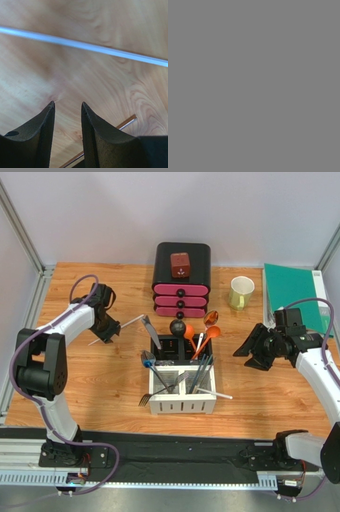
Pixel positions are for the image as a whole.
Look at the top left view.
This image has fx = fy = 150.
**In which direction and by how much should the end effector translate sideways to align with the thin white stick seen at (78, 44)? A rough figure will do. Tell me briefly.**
Maybe 1 cm right.

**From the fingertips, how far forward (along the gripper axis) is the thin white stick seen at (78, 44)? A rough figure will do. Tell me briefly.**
Roughly 5 cm ahead of the tips.

